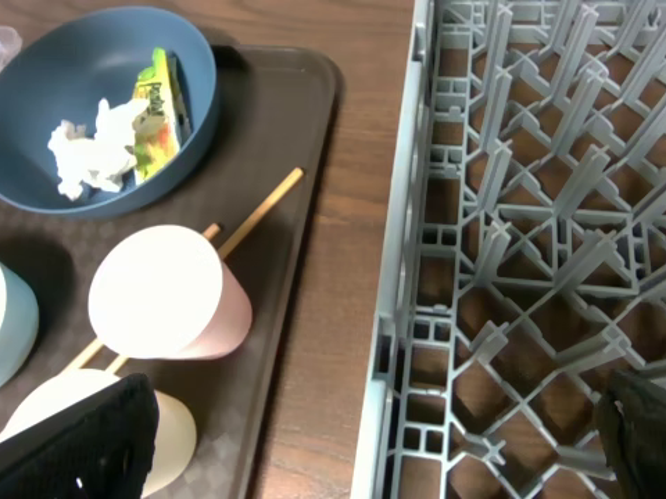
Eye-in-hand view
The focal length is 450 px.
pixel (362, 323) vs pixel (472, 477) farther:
Pixel (362, 323)
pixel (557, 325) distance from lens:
28.6 cm
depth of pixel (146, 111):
37.7 cm
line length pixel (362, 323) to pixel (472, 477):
11.8 cm
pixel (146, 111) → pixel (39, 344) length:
19.7 cm
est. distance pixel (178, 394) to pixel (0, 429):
13.1 cm
